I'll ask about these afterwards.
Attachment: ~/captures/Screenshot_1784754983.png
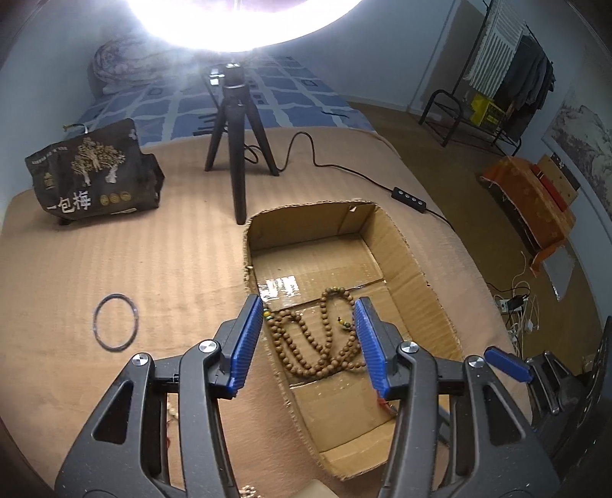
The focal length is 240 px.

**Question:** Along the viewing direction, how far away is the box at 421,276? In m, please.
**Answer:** about 0.239 m

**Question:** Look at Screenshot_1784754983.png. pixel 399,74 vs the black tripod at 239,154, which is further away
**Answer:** pixel 399,74

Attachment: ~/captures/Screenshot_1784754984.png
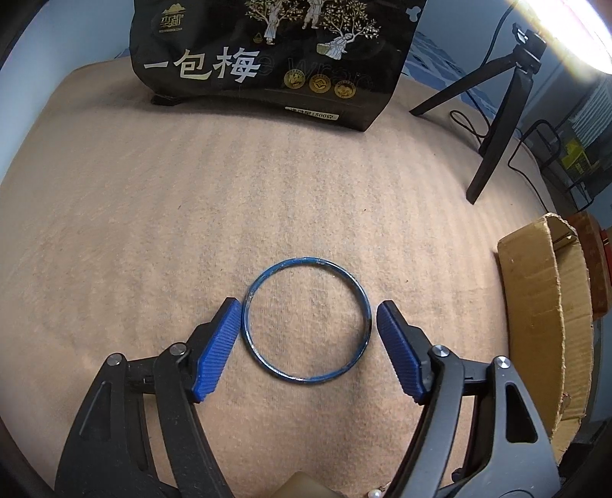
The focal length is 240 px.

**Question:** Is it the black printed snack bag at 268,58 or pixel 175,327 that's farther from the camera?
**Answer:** the black printed snack bag at 268,58

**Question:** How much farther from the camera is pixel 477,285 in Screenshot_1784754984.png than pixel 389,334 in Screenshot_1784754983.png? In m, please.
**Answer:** 0.070 m

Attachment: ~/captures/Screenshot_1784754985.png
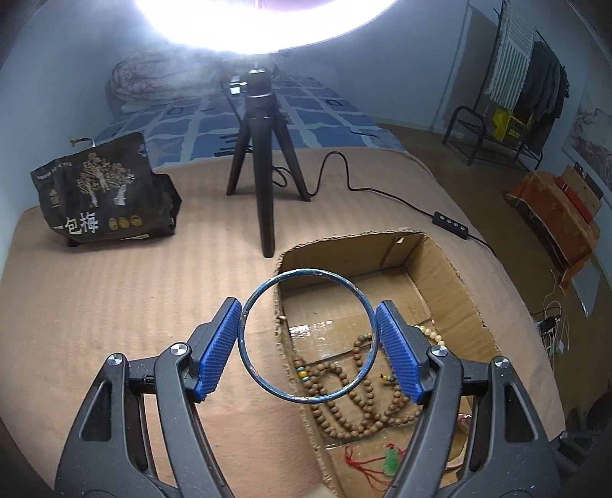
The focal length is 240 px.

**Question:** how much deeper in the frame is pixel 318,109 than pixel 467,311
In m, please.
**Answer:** about 0.518 m

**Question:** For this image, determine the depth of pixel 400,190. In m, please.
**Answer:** about 0.400 m

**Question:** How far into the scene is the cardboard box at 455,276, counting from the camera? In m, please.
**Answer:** about 0.203 m

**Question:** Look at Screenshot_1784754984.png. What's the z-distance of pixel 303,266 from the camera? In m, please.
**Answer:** about 0.135 m

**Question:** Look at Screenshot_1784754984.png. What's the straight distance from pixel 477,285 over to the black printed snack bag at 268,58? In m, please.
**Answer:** about 0.245 m

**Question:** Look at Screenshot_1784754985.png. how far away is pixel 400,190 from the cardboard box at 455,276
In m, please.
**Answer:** about 0.237 m

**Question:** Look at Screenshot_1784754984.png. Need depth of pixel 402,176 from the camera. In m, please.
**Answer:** about 0.183 m

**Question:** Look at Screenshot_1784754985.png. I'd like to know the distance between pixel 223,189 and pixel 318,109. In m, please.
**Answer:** about 0.532 m

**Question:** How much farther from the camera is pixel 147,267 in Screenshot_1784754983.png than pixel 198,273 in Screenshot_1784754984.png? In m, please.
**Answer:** 0.124 m

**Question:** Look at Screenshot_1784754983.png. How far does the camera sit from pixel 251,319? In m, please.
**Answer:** about 0.097 m

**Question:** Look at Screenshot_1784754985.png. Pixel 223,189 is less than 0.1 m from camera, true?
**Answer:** no

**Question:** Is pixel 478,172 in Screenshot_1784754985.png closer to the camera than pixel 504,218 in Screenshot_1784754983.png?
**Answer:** no

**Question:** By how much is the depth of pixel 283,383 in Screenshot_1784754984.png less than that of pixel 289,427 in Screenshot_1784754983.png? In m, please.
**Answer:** 0.071 m

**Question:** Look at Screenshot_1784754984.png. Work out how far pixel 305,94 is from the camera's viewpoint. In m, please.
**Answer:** about 0.161 m

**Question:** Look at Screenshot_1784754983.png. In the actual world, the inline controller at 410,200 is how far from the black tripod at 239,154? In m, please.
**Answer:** about 0.299 m

